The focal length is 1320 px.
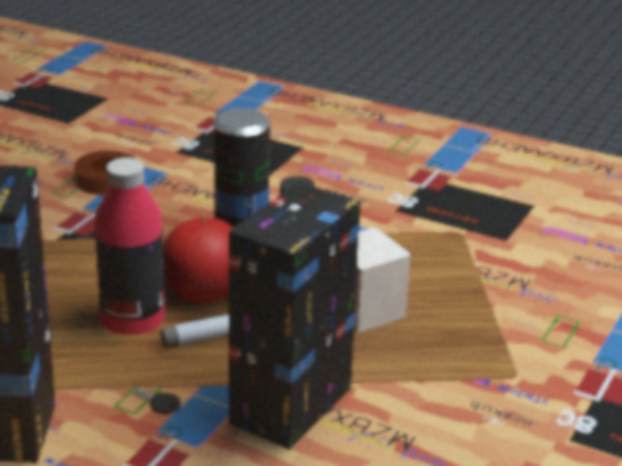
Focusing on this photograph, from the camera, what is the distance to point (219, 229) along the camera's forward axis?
1167mm

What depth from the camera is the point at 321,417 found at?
41.53 inches

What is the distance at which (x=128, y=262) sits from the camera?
110.7 centimetres

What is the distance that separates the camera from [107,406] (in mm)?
1060

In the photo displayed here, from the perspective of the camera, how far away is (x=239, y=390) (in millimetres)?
1021

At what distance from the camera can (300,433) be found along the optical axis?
1028mm

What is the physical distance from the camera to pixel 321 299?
992mm

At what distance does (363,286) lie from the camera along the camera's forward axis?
113.9 cm

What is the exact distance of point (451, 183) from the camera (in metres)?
1.41
